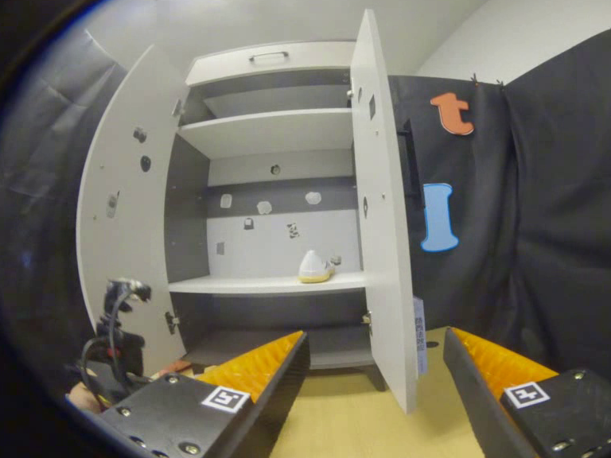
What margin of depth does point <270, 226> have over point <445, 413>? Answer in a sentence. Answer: The front-to-back separation from point <445, 413> back to point <270, 226> is 47.5 cm.
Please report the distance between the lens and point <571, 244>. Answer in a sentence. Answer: Seen from the camera, point <571, 244> lies at a depth of 54.4 cm.
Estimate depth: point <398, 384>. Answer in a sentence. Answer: The camera is separated from point <398, 384> by 28.7 cm.
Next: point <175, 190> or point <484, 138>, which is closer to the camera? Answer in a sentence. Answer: In the depth comparison of point <175, 190> and point <484, 138>, the closer one is point <175, 190>.
